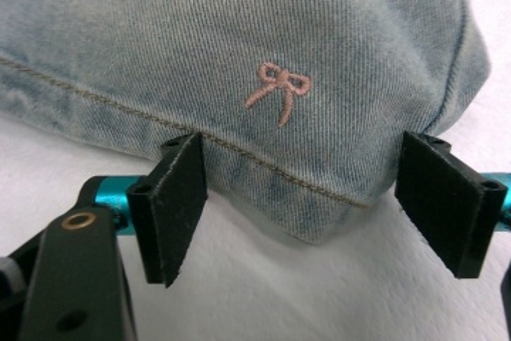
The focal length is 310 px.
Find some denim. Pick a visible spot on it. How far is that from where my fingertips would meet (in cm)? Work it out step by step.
Where the fingertips would meet: pixel (300, 188), depth ~ 11.2 cm
Denim: pixel (127, 74), depth ~ 9.4 cm
Ahead = object depth - fingertip depth = 9.4 - 11.2 = -1.8 cm
Right of the fingertips ~ -5.5 cm
Down from the fingertips ~ -3.6 cm
Straight-line distance = sqrt(ahead**2 + right**2 + down**2) = sqrt((-1.8)**2 + (-5.5)**2 + (-3.6)**2) = 6.8 cm
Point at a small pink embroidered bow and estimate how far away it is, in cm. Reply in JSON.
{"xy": [276, 76], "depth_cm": 8.8}
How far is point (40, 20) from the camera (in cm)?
9.9
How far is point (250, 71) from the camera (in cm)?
8.9
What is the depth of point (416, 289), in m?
0.097
